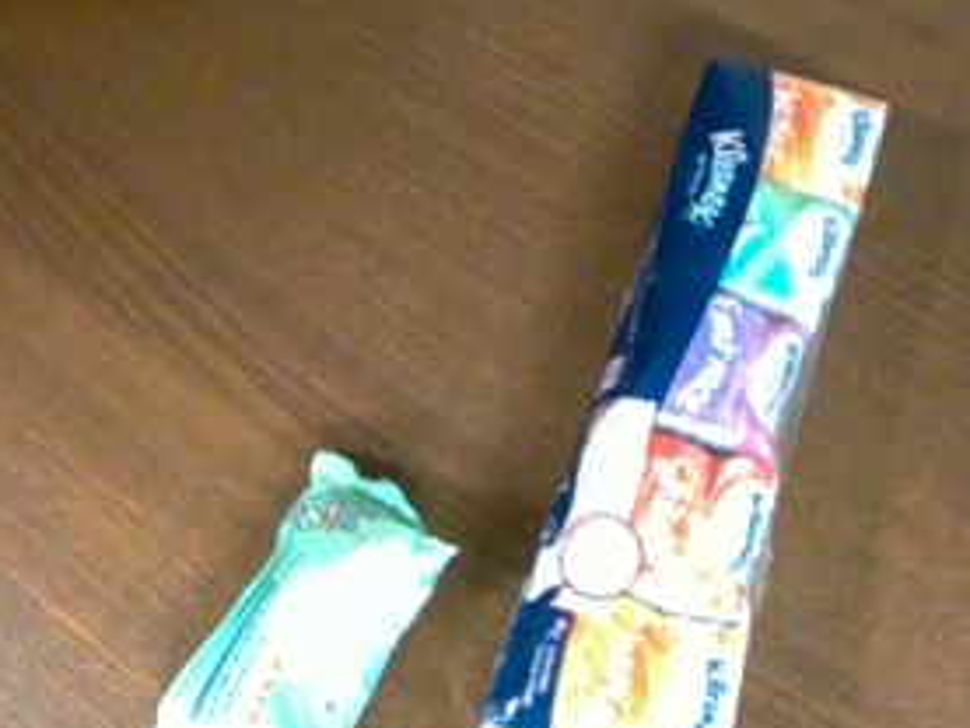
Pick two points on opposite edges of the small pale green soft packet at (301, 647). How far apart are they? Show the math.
True size ≈ 5.6 cm
Opposite edges: (234, 612), (377, 686)
Apparent size = √((377 − 234)² + (686 − 612)²) = 161 px
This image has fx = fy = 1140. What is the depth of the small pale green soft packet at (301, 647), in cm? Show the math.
Distance = focal length × true size ÷ apparent size = 1140 × 5.6 ÷ 161 = 39.7 cm
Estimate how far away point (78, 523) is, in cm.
43.2
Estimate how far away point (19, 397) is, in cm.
45.6
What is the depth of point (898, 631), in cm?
40.8
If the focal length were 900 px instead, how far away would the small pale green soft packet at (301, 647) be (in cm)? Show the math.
Distance = focal length × true size ÷ apparent size = 900 × 5.6 ÷ 161 = 31.3 cm
